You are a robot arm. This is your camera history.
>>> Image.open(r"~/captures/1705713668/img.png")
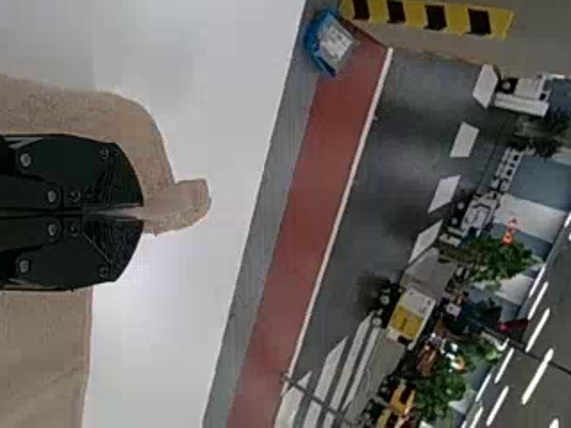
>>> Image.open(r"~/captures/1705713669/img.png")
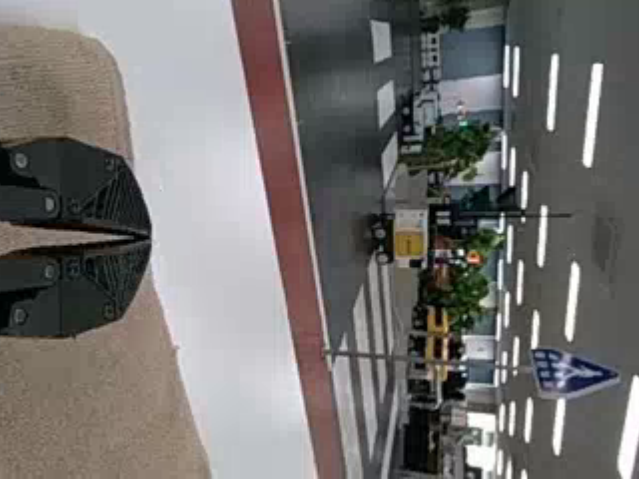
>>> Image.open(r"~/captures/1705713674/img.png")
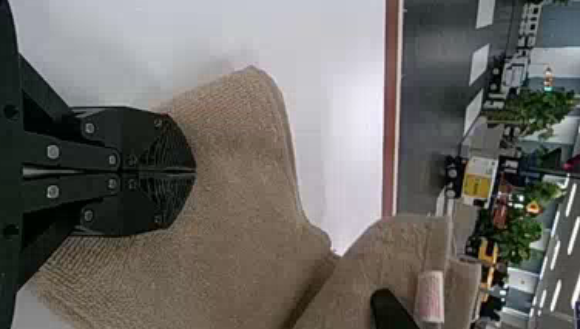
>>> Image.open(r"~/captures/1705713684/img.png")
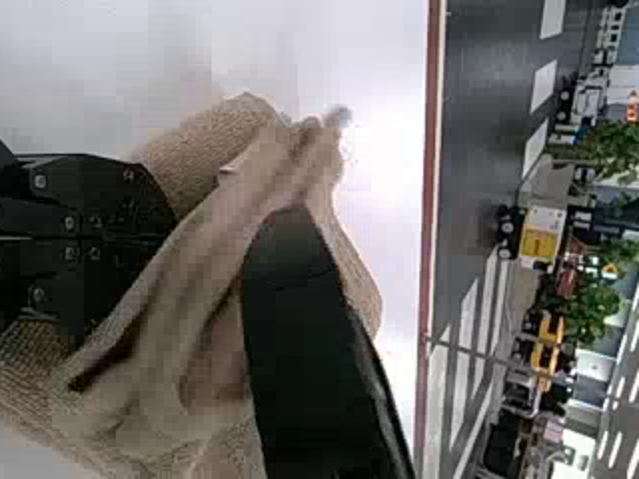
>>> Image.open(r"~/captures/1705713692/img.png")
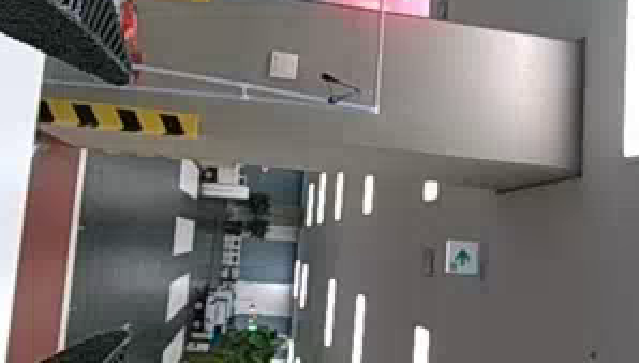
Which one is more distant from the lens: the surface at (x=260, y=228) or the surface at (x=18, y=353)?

surface at (x=260, y=228)

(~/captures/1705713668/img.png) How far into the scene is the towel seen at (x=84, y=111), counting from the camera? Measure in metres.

0.28

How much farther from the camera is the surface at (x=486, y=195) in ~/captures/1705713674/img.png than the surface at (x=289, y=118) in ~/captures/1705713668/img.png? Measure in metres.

2.84

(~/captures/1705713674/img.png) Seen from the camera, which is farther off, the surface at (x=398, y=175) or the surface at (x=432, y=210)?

surface at (x=432, y=210)

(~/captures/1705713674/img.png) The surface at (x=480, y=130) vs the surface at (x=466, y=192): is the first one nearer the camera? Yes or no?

No.

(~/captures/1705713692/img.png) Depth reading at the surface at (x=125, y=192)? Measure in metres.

4.03

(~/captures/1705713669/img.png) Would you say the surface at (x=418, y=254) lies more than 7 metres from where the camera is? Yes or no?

No.

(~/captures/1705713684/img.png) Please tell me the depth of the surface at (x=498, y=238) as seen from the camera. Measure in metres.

4.89

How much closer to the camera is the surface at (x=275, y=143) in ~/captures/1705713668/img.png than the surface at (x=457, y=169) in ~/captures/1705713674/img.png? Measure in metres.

3.12

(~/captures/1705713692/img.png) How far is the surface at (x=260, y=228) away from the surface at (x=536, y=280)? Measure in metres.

9.57

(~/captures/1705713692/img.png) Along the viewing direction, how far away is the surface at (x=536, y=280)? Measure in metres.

2.61

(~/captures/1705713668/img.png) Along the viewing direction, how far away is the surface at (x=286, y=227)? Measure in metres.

2.61

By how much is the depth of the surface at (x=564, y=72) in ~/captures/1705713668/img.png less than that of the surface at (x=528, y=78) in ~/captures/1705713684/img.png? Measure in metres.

2.52

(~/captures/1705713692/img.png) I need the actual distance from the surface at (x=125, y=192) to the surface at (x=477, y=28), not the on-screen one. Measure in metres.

3.11

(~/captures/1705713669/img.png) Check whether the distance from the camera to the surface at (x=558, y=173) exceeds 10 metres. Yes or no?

No.

